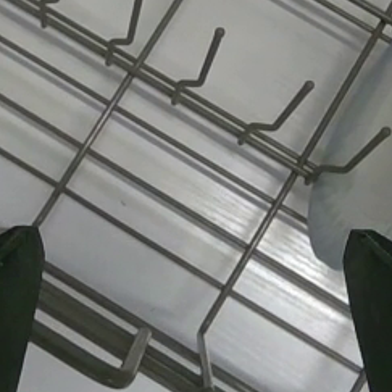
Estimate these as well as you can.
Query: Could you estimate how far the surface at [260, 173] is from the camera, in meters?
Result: 0.375 m
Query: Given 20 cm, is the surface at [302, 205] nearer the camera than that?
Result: no
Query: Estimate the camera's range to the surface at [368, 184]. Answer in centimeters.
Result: 29.1 cm
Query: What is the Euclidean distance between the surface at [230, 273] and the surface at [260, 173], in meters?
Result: 0.061 m
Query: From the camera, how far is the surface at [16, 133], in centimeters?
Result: 37.8 cm
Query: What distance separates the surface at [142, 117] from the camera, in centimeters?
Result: 37.7 cm
